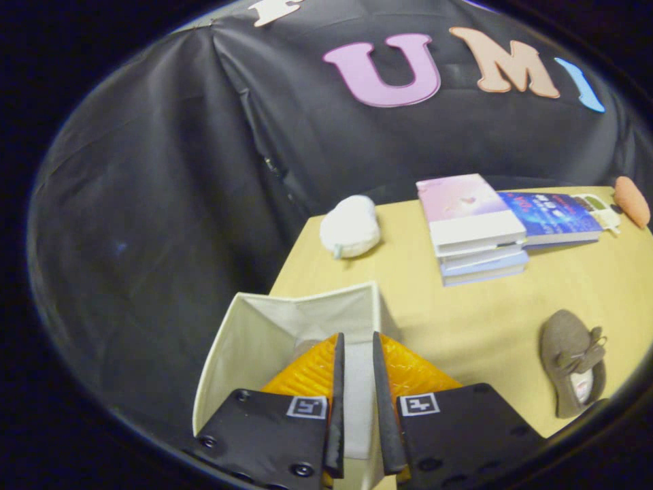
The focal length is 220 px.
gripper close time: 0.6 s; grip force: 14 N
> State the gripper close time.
The gripper close time is 0.6 s.
> Hey, which is nearer the camera, the open storage box @ <272, 333> or the surface at <454, 412>?
The surface at <454, 412>, it seems.
> Find the distance between the surface at <247, 188> and the open storage box @ <272, 333>.
That's roughly 20.0 inches.
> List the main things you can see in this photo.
There are stacked books, a grey shoe with a bow, a white plush-looking object, an open fabric bin, large letters on a black backdrop, and a gripper over a table.
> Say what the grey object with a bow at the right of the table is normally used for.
It is a shoe, normally worn on the foot to protect and cover it.
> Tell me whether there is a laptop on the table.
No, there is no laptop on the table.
